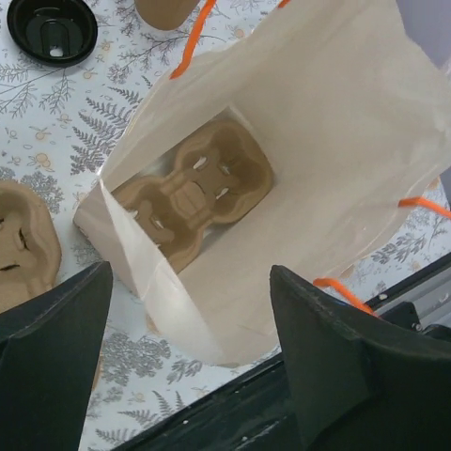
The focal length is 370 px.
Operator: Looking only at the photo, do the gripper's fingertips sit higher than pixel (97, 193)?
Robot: no
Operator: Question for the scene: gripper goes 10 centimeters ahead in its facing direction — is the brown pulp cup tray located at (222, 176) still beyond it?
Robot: yes
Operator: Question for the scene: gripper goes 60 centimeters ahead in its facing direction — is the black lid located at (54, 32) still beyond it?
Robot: no
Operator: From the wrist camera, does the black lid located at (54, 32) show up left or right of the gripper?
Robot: left
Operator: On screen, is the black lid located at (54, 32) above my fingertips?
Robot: yes
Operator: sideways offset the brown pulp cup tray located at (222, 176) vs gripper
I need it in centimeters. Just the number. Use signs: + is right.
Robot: 3.6
